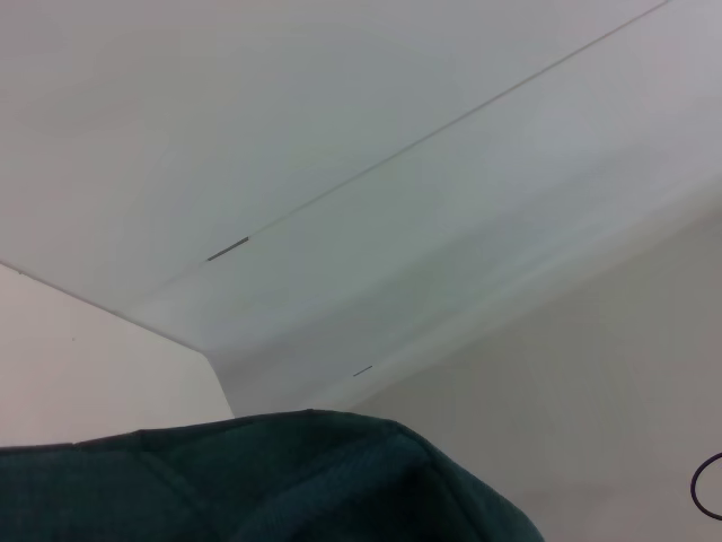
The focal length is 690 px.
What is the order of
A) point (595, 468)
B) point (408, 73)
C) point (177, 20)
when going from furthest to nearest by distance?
point (595, 468)
point (408, 73)
point (177, 20)

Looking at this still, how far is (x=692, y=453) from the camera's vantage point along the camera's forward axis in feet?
4.439

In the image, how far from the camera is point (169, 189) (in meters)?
0.504

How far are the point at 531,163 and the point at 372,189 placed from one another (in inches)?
8.50

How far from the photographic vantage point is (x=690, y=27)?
648mm

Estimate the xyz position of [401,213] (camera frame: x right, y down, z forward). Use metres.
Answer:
(0.050, -0.063, 0.723)

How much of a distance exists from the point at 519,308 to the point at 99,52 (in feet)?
3.680

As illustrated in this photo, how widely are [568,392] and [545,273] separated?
0.322 meters

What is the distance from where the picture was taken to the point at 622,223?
1146mm

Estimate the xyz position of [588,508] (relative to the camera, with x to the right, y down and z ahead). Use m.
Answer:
(0.463, 0.464, 1.370)

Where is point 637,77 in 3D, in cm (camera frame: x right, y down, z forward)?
(28.2, -19.5, 68.9)

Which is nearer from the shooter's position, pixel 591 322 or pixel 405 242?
pixel 405 242

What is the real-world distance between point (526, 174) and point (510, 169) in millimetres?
38

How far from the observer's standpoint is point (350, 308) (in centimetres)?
92.3

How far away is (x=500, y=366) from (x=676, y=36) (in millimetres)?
889

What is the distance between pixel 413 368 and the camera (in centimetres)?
142.1

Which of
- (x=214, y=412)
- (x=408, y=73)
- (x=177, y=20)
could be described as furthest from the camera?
(x=214, y=412)

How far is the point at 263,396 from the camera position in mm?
1102

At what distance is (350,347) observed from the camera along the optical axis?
1.081 meters

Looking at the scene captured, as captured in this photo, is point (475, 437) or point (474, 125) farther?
point (475, 437)

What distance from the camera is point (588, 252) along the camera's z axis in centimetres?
121.9

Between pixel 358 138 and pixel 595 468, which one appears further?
pixel 595 468

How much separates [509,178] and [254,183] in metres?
0.339
